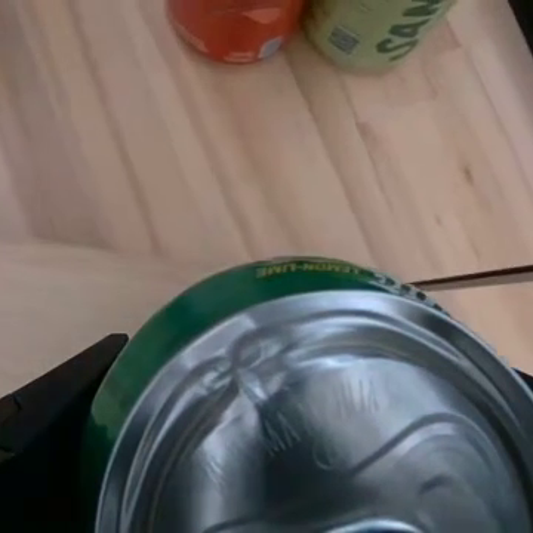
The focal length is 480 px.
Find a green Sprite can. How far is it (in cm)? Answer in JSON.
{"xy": [307, 409], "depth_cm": 6.0}
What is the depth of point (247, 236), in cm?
22.6
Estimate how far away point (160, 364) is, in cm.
6.2
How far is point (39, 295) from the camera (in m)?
0.170
